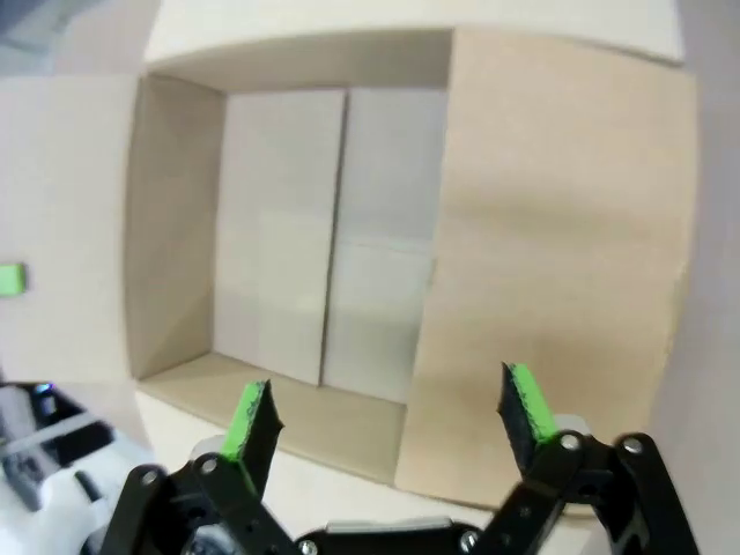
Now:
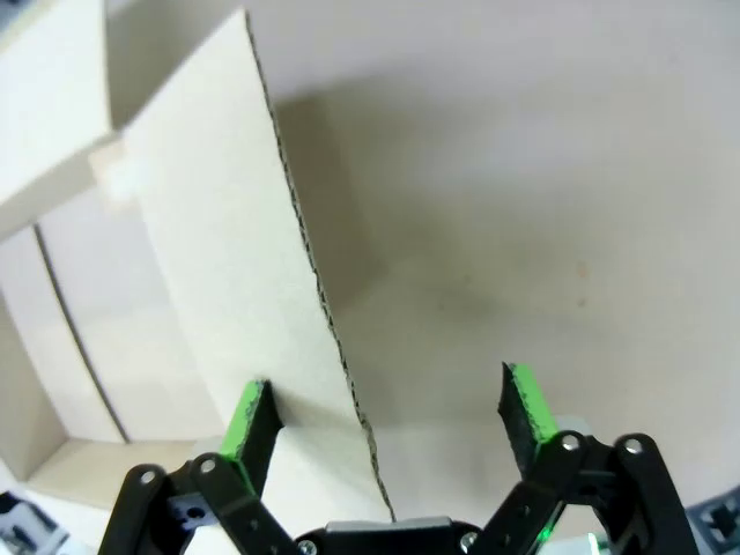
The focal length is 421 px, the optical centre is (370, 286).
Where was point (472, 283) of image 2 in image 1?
out of view
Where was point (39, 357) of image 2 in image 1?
[238, 242]
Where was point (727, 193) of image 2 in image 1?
out of view
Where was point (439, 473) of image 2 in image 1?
hidden
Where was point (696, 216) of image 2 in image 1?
out of view
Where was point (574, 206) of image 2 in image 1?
out of view
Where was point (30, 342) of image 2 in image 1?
[234, 219]
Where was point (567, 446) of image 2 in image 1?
on the gripper
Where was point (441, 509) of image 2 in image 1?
hidden
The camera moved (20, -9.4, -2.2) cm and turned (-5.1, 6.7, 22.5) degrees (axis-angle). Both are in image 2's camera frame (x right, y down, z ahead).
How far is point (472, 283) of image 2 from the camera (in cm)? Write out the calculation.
In image 1: out of view, so can't triangulate
Depth by eye ≈ 26.9 cm
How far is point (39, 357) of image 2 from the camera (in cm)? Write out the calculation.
In image 1: (238, 242)
Lens distortion: too large to triangulate
Depth by eye ≈ 36.4 cm
